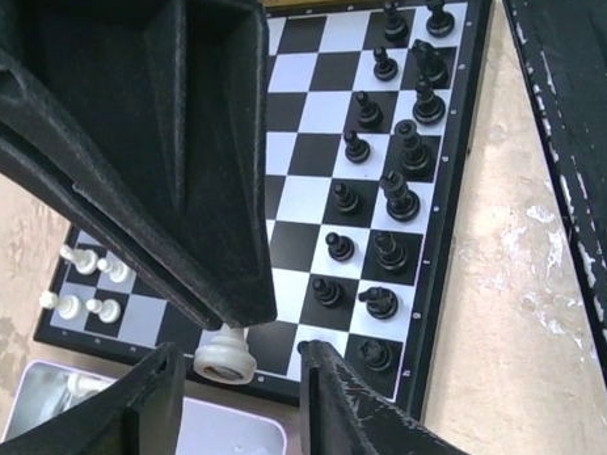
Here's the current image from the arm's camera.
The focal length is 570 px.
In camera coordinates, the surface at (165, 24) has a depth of 129 millimetres.
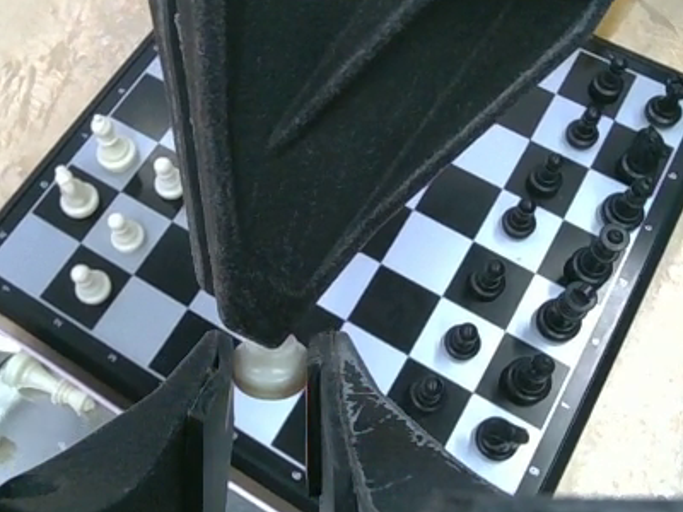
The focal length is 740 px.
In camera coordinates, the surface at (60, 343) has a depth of 328 millimetres.
